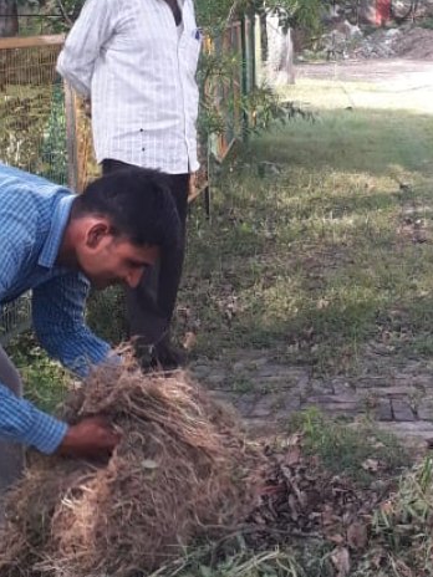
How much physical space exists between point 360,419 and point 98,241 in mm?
2747

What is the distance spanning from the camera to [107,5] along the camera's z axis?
5.46m

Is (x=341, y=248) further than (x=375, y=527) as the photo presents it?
Yes

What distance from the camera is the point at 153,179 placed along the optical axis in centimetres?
306

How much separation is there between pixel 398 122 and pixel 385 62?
16.3 metres

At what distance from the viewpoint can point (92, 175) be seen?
25.6ft

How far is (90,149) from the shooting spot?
7870 mm

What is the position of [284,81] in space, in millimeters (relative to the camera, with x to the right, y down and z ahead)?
(1319, -4028, 23375)

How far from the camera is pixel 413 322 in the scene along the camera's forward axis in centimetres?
695

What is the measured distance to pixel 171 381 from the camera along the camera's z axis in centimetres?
325

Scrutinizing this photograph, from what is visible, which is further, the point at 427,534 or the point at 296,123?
the point at 296,123

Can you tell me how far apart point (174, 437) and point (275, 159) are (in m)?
10.3

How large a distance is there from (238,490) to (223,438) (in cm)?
16

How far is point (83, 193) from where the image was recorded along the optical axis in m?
3.09

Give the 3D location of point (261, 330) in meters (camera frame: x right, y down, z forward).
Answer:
(0.26, 0.23, 6.86)

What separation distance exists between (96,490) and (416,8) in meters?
38.2

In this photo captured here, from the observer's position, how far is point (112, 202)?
2.97m

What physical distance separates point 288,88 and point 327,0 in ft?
40.5

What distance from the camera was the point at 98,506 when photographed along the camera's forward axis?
3004mm

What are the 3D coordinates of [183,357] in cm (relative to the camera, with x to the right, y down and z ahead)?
(-17, 36, 635)

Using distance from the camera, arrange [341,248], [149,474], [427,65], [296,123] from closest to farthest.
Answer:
1. [149,474]
2. [341,248]
3. [296,123]
4. [427,65]

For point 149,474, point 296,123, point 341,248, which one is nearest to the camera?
point 149,474
